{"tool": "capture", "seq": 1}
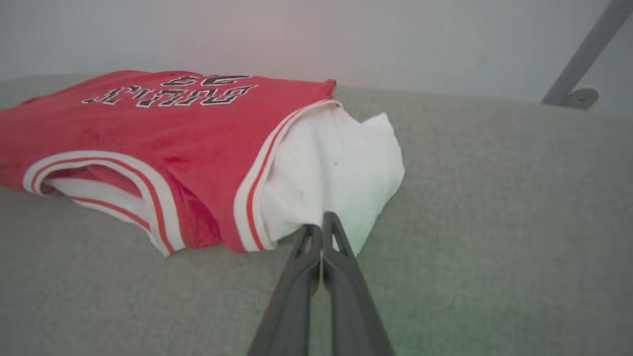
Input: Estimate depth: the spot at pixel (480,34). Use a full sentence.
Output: Relative to the camera, the spot at pixel (480,34) sits at a depth of 30.9 cm.
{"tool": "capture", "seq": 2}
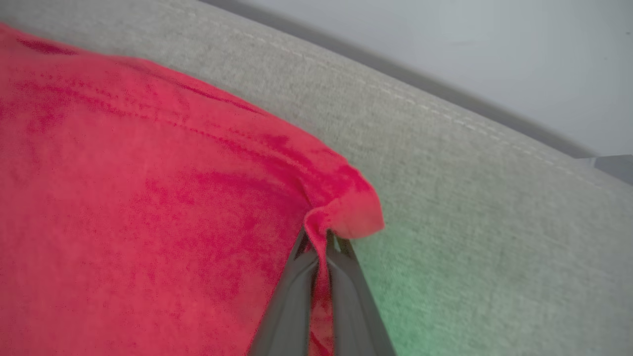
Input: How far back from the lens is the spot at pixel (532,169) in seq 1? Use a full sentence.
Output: From the lens, the spot at pixel (532,169) in seq 1 is about 20.9 cm away.
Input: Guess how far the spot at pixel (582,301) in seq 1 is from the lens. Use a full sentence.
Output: Measured from the camera, the spot at pixel (582,301) in seq 1 is 14.7 cm away.
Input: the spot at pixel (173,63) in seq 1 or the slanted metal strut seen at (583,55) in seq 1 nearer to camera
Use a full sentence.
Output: Comparing the spot at pixel (173,63) in seq 1 and the slanted metal strut seen at (583,55) in seq 1, the smaller distance from the camera belongs to the slanted metal strut seen at (583,55) in seq 1.
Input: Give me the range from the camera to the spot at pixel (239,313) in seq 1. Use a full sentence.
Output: From the lens, the spot at pixel (239,313) in seq 1 is about 15.4 cm away.
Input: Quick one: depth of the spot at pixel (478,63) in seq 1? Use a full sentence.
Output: The spot at pixel (478,63) in seq 1 is at a depth of 33.8 cm.
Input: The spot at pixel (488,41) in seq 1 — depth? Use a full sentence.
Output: The z-distance from the camera to the spot at pixel (488,41) in seq 1 is 31.4 cm.
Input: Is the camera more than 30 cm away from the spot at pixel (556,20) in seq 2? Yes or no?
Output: no
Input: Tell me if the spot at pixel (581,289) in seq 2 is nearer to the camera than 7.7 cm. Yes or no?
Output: no
